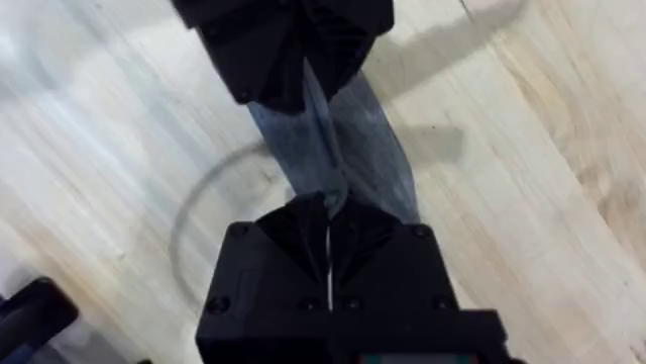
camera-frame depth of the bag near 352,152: 27.1 cm.
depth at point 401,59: 29.7 cm.
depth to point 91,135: 29.4 cm.
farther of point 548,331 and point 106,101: Point 548,331.
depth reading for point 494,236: 32.4 cm.
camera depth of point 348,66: 20.1 cm.
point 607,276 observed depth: 33.5 cm.
